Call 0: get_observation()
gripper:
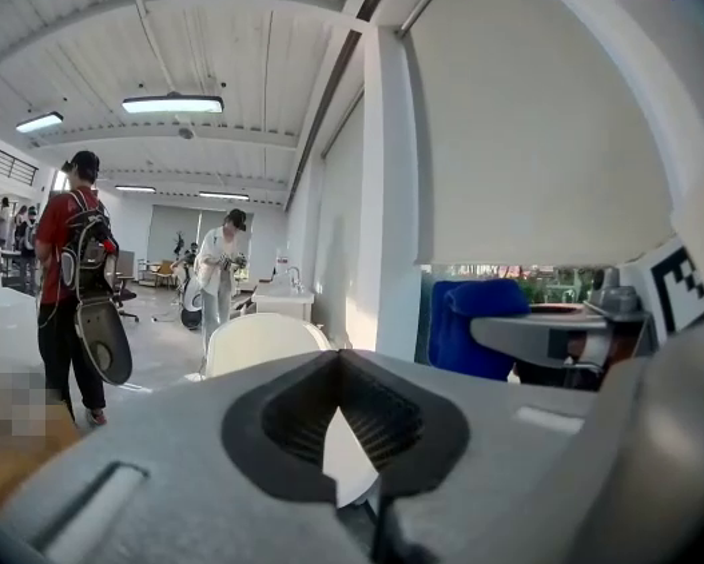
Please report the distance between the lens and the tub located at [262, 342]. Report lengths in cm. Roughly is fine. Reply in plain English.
It's about 127 centimetres away.
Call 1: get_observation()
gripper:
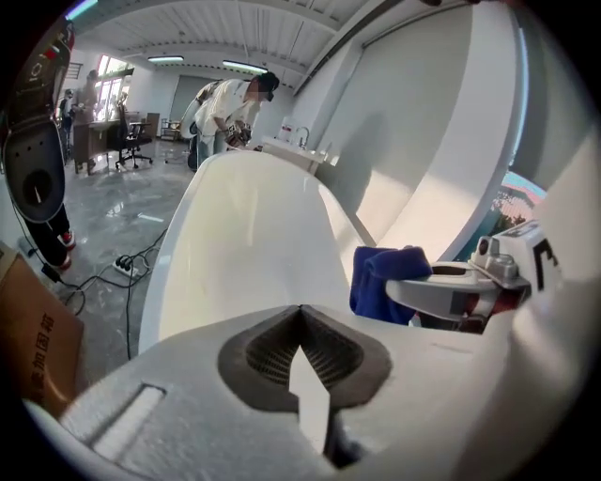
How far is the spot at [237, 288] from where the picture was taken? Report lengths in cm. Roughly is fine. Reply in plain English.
I'd estimate 64 centimetres.
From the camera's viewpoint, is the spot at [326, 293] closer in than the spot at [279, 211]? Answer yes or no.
Yes.
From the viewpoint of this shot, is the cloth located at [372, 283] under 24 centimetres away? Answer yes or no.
Yes.
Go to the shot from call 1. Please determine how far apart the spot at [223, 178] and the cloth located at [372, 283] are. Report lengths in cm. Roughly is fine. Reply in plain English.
About 72 centimetres, straight-line.
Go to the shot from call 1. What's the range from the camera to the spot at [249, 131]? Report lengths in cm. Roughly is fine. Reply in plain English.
Somewhere near 102 centimetres.
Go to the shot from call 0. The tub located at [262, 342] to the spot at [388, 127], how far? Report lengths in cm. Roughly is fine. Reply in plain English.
Roughly 143 centimetres in a straight line.
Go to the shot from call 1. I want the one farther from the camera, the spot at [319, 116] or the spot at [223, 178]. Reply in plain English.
The spot at [319, 116] sits farther back.
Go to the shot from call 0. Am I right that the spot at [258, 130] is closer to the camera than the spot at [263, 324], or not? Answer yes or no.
No.
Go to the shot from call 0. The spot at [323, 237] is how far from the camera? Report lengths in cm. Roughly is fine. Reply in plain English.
It's about 213 centimetres away.
